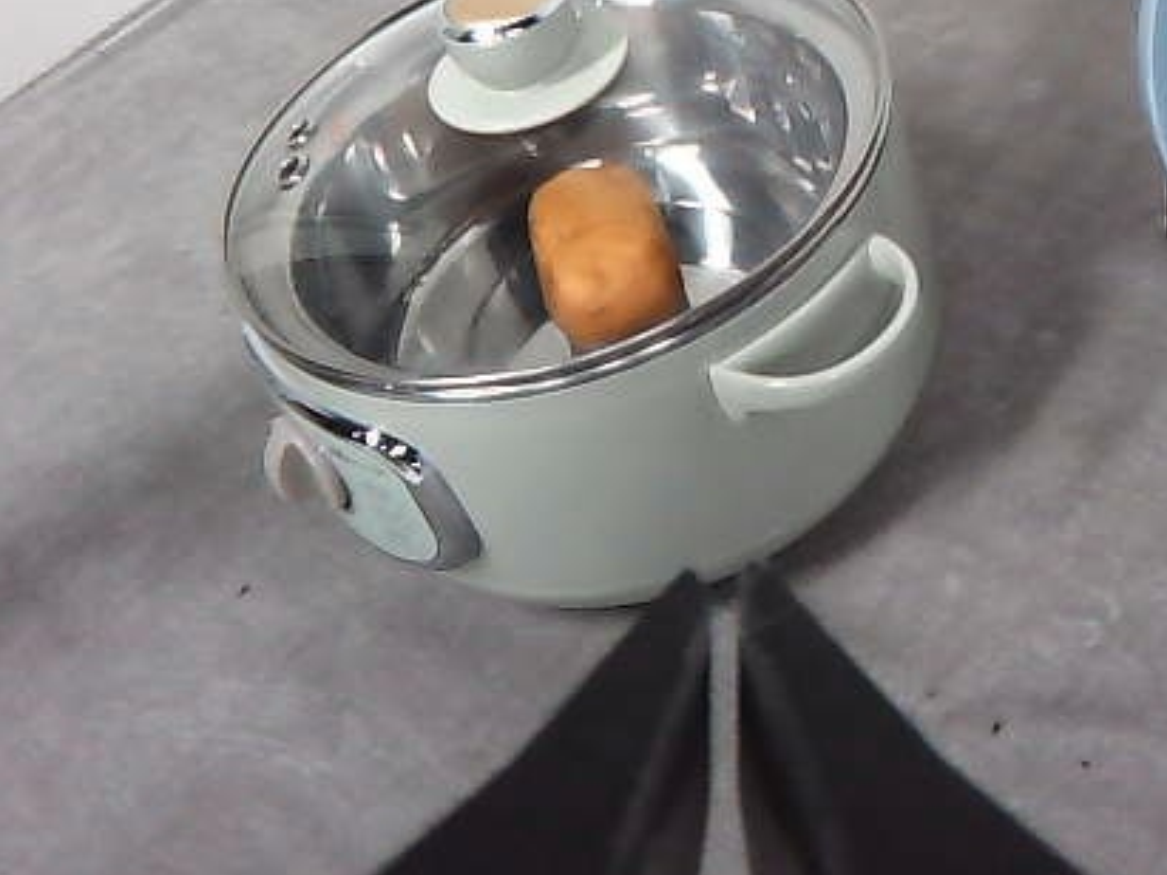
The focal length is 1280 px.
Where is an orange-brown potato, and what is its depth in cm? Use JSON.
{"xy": [603, 251], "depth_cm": 46.5}
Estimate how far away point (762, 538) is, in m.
0.43
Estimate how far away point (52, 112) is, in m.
0.83
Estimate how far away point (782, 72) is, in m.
0.49
